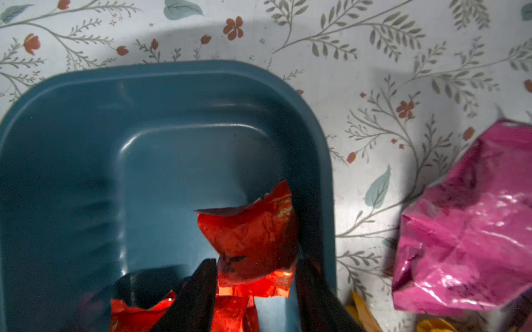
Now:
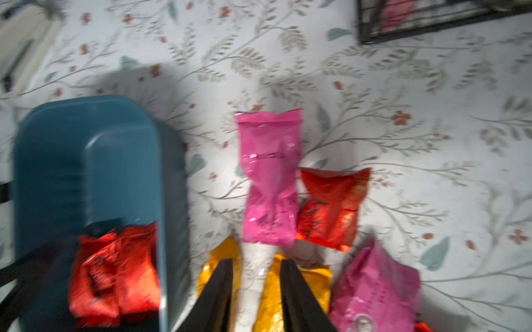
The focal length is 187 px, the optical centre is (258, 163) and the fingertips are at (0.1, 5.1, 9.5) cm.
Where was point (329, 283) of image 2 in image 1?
out of view
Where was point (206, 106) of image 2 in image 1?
[324, 96]
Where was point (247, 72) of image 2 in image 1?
[394, 51]
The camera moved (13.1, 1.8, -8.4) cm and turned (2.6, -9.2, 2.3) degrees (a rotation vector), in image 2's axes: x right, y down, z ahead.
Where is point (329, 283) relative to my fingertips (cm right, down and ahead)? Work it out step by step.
Match in image 1: out of view, so can't triangulate
Estimated depth ≈ 17.0 cm
Right of the camera ≈ 6.5 cm
Down from the camera ≈ 10.3 cm
From the fingertips = (right, down, depth) − fingertips = (6.5, 10.3, 17.0) − (0.1, 5.1, 9.5) = (6.4, 5.2, 7.5) cm
Between the fingers? no
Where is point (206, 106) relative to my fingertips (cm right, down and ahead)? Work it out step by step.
Match in image 1: (324, 96)
Lens distortion: small
Corrected for the turn = (324, 96) rotated by (-2.6, 9.2, -2.3) degrees = (356, 98)
Shift in x = 356 − 206 = 150 px
Pixels from centre = 356 − 258 = 98 px
Depth = (focal length × move right − pixels from centre × move ahead) ÷ shift = (187 × 13.1 − 98 × (-8.4)) ÷ 150 = (2449.7 − (-823.2)) ÷ 150 = 3272.9 ÷ 150 = 21.8 cm
Right of the camera ≈ -6.0 cm
Down from the camera ≈ -6.2 cm
From the fingertips = (right, down, depth) − fingertips = (-6.0, -6.2, 21.8) − (0.1, 5.1, 9.5) = (-6.1, -11.3, 12.3) cm
Between the fingers? no
